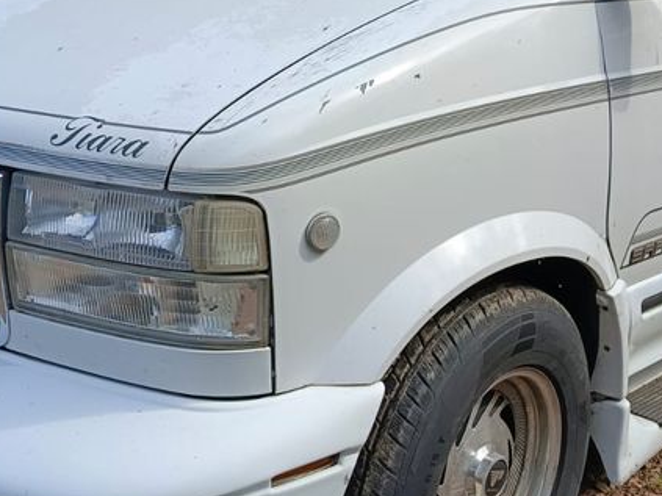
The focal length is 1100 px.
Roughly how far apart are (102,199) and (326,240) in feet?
1.32

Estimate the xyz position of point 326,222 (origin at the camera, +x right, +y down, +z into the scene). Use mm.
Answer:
(-8, -47, 1989)

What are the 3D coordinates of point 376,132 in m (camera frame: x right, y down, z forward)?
(0.08, -0.22, 2.02)

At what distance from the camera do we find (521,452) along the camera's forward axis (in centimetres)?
273

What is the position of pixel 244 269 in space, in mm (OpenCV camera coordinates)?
(-149, 36, 1932)

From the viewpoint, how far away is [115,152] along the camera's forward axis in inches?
74.7

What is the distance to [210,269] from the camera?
6.31 feet

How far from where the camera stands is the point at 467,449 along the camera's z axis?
255 cm

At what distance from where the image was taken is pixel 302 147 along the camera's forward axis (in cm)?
191

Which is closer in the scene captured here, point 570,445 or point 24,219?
point 24,219

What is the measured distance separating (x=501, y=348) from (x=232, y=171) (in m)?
0.80

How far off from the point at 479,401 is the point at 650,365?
2.54ft

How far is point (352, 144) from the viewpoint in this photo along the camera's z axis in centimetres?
199

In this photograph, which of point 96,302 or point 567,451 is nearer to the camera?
point 96,302

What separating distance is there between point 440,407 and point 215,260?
609mm

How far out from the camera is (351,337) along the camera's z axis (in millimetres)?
2076

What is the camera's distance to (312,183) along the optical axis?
1.95m

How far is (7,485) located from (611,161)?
1.50 metres

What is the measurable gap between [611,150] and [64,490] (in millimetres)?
1443

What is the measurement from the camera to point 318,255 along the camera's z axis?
6.54 feet
